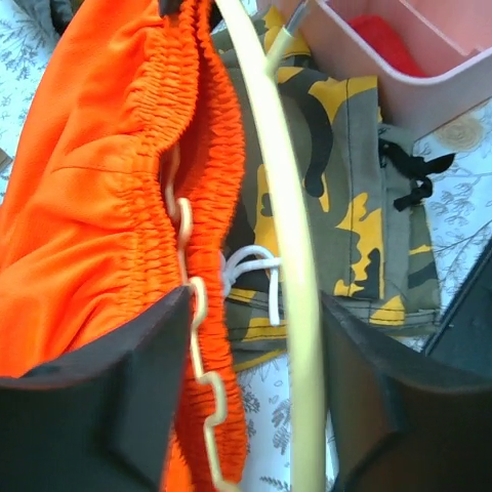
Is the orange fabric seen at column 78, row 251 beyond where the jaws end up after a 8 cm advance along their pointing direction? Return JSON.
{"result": false}
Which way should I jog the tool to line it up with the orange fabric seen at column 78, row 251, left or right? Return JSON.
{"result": "left"}
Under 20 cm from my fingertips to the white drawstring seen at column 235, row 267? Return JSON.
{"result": true}
